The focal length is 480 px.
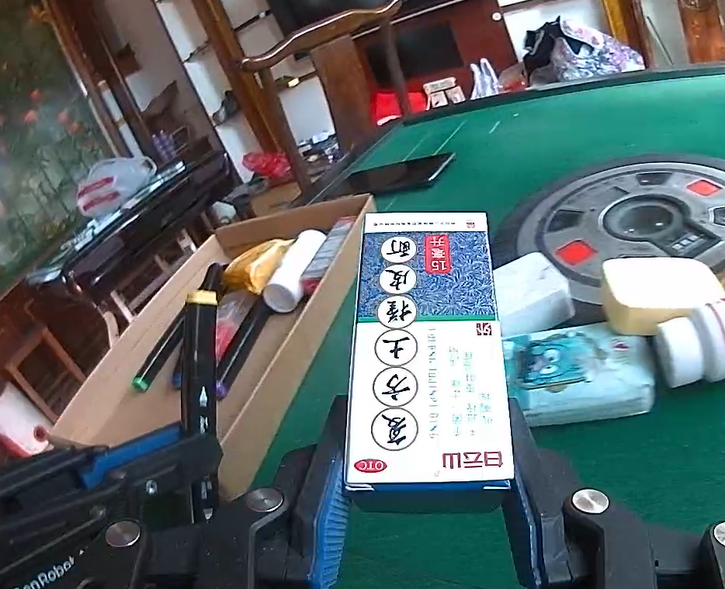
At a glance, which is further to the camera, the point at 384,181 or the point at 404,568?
the point at 384,181

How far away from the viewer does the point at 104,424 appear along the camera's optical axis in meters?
0.36

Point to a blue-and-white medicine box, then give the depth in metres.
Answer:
[429, 350], 0.102 metres

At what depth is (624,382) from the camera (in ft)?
0.58

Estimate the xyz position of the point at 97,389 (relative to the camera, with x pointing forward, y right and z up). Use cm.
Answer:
(36.3, -23.0, -8.0)

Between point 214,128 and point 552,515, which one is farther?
point 214,128

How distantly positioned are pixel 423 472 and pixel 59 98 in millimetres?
3521

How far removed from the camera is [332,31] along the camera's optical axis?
0.94 m

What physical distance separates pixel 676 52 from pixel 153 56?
322.6 cm

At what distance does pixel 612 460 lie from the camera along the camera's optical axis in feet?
0.56

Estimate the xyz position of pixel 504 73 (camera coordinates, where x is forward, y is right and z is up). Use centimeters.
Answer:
(200.1, 63.6, 103.8)

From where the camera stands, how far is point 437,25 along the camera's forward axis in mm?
2089

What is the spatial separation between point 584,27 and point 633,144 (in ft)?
5.09

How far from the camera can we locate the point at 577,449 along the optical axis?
0.18m

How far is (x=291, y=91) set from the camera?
9.061 ft

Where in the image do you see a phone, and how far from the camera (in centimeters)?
[401, 171], 55.0 centimeters

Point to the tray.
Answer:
(273, 365)

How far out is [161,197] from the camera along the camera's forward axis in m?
1.67

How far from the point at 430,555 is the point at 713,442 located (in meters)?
0.13

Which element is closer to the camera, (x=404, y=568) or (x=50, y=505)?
(x=50, y=505)
